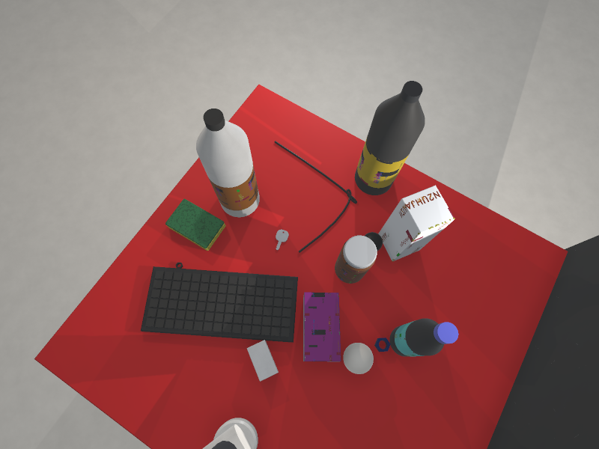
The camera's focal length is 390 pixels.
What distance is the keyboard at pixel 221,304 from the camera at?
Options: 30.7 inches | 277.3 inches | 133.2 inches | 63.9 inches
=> 30.7 inches
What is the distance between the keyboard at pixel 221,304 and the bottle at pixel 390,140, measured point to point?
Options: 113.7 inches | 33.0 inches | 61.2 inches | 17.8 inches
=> 17.8 inches
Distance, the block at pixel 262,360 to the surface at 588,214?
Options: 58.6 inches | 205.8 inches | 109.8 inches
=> 58.6 inches
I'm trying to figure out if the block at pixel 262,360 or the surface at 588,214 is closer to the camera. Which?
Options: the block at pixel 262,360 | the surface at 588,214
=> the block at pixel 262,360
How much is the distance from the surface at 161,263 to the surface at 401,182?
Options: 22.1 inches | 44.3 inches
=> 22.1 inches
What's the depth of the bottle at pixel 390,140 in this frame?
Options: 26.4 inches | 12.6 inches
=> 26.4 inches
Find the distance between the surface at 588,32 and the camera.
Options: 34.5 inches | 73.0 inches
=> 73.0 inches
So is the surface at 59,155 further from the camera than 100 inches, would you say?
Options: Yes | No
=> No
